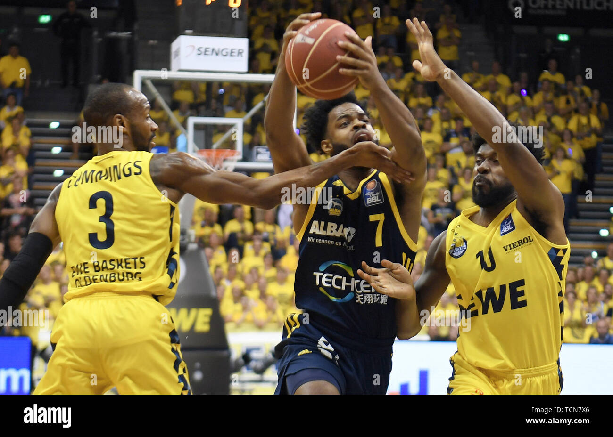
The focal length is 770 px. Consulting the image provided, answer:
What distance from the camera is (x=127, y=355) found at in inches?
143

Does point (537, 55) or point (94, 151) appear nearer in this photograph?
point (94, 151)

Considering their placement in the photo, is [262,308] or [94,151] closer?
[262,308]

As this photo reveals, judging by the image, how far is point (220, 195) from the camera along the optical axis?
3893 mm

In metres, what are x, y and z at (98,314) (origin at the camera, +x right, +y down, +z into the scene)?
(-1.00, 0.46, 3.69)

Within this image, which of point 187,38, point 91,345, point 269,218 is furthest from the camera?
point 269,218

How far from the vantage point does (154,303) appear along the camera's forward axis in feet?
12.4

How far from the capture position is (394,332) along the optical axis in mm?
4305

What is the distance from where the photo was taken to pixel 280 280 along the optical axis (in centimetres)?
993

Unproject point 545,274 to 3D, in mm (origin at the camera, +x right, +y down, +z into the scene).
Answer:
(1293, 305, 4141)

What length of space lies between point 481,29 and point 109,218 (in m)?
12.2

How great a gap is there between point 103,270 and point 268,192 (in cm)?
91

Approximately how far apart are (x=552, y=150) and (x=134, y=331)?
1030 cm

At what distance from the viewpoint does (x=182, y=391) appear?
3.72m

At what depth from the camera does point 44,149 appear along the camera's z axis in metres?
12.3

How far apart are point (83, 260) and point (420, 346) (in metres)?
5.07

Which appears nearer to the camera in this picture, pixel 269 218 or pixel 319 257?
pixel 319 257

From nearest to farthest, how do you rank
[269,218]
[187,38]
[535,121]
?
[187,38] < [269,218] < [535,121]

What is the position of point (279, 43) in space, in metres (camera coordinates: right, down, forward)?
(-0.45, -2.93, 12.81)

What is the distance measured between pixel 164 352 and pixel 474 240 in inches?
72.9

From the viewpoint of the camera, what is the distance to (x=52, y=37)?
13.9 meters

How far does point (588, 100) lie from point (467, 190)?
12.6 feet

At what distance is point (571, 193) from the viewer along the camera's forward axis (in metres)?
12.6
